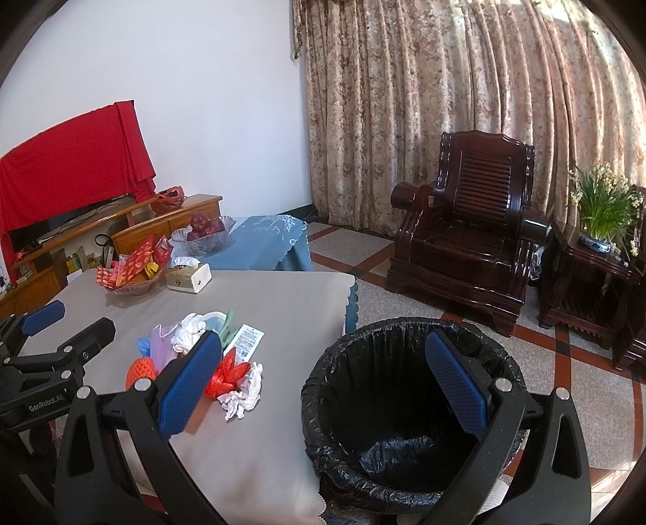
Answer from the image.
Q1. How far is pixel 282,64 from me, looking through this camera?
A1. 1.94 metres.

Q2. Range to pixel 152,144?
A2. 1.36 metres.

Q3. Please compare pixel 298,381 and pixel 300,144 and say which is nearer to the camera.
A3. Pixel 298,381.

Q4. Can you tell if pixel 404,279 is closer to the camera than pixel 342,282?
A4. No.

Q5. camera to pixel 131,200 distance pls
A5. 1.17 metres.

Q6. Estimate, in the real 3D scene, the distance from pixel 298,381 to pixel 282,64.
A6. 2.80 metres.

